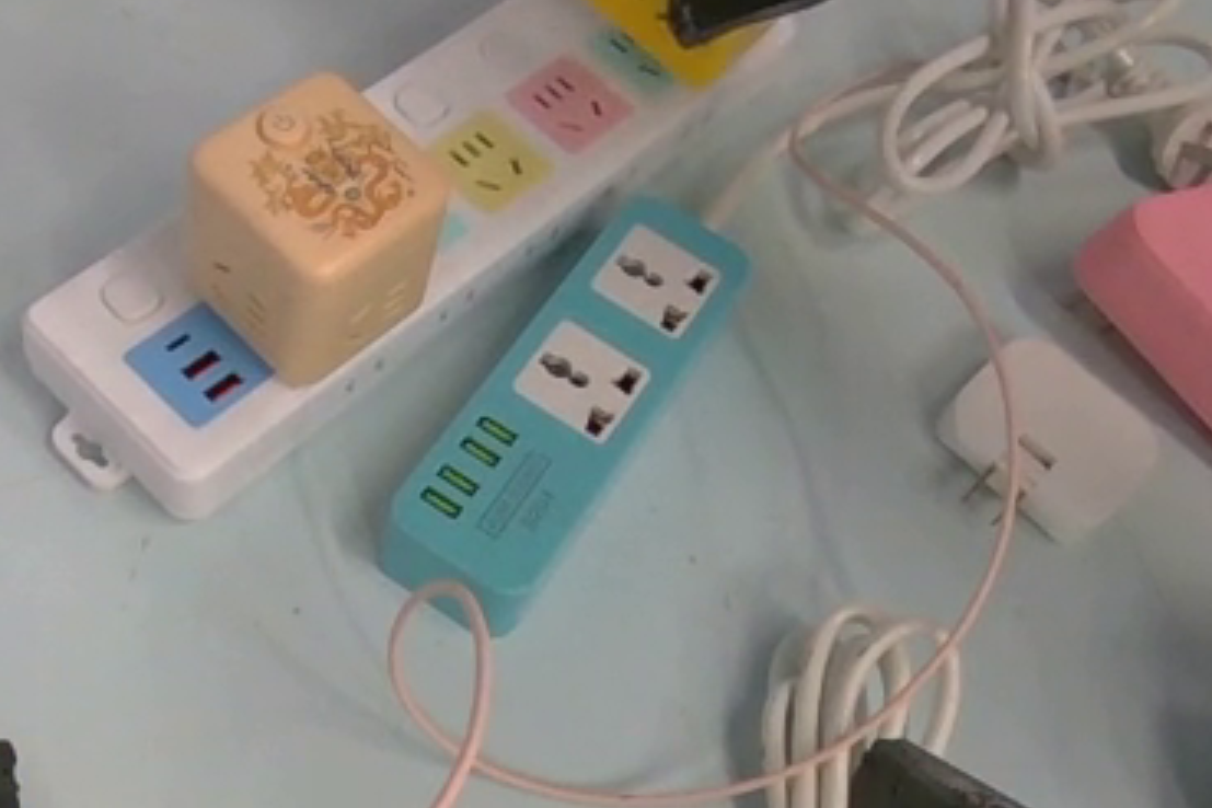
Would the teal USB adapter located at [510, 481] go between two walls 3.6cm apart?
Nope.
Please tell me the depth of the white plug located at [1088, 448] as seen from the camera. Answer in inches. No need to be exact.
19in.
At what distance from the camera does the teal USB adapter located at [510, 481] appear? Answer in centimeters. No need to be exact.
42cm.
